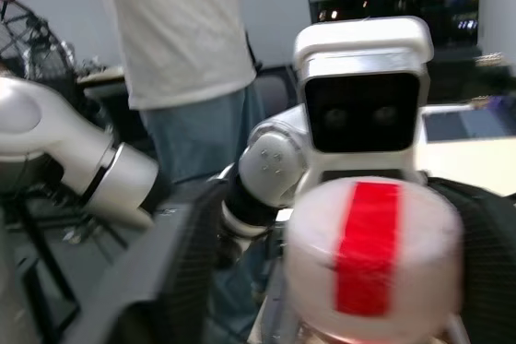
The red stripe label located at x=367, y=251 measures 0.5 inches across.
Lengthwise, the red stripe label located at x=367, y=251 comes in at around 1.2 inches.
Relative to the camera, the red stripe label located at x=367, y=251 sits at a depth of 2.9 inches.
